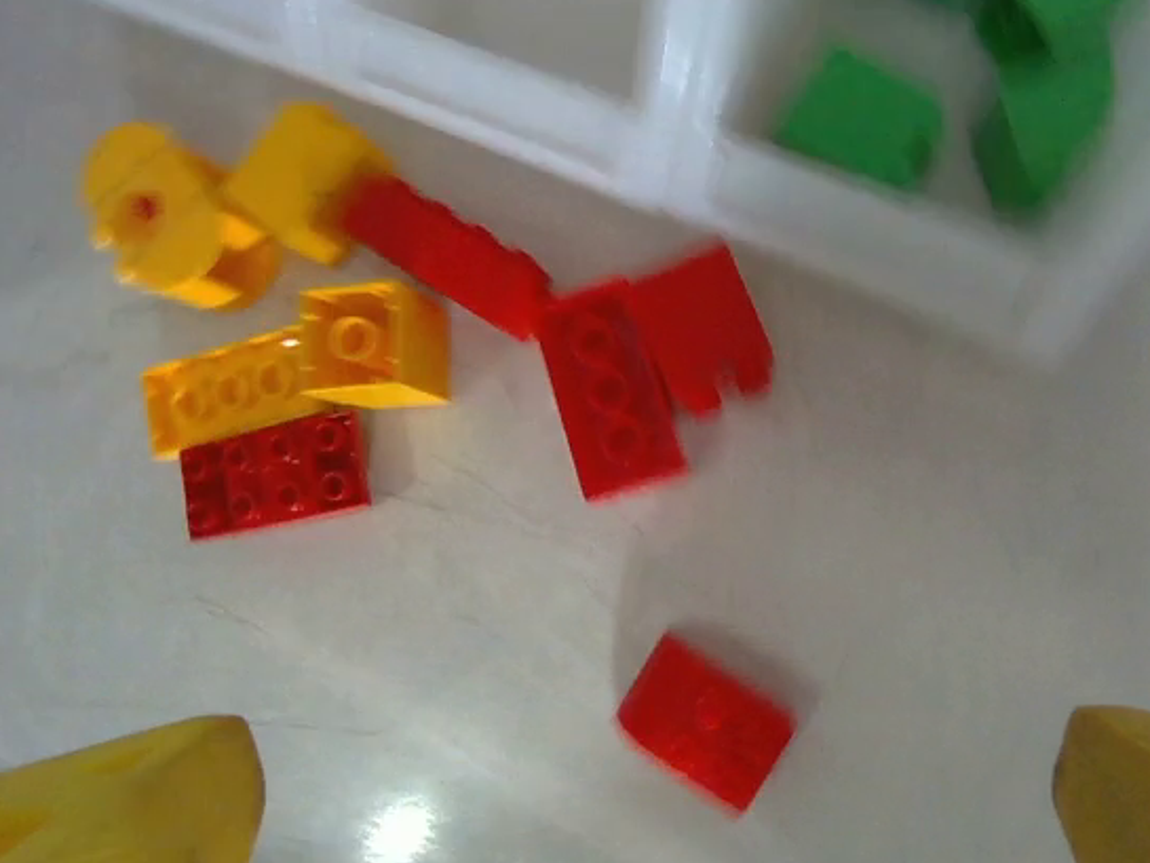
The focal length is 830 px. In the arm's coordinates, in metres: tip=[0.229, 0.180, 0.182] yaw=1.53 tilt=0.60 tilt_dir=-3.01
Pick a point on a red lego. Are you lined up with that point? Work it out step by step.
Red lego: pixel (707, 726)
Where the gripper would land if it went straight down: (716, 626)
Gap right in the picture ≈ -0.002 m
Gap up in the picture ≈ -0.026 m
Picture right, in the arm's axes = (cos(yaw), sin(yaw)) = (cos(1.53), sin(1.53)) = (0.041, 0.999)
Picture up, in the arm's axes = (-sin(yaw), cos(yaw)) = (-0.999, 0.041)
Move = gap right * picture right + gap up * picture up = -0.002 * (0.041, 0.999) + (-0.026) * (-0.999, 0.041) = (0.026, -0.003) m
New position = tip + move = (0.229, 0.180) + (0.026, -0.003) = (0.255, 0.177) m
Length of the move = sqrt(0.026^2 + (-0.003)^2) = 0.026 m
Lined up (within 0.02 m)? 0.026 >= 0.02, so no
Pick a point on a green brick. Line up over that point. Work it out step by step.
Green brick: pixel (861, 121)
Where the gripper would land if it went straight down: (716, 626)
Gap right in the picture ≈ 0.045 m
Gap up in the picture ≈ 0.144 m
Picture right, in the arm's axes = (cos(yaw), sin(yaw)) = (cos(1.53), sin(1.53)) = (0.041, 0.999)
Picture up, in the arm's axes = (-sin(yaw), cos(yaw)) = (-0.999, 0.041)
Move = gap right * picture right + gap up * picture up = 0.045 * (0.041, 0.999) + 0.144 * (-0.999, 0.041) = (-0.142, 0.051) m
New position = tip + move = (0.229, 0.180) + (-0.142, 0.051) = (0.087, 0.231) m
Length of the move = sqrt((-0.142)^2 + 0.051^2) = 0.151 m
Lined up before the move (within 0.02 m)? 0.151 >= 0.02, so no
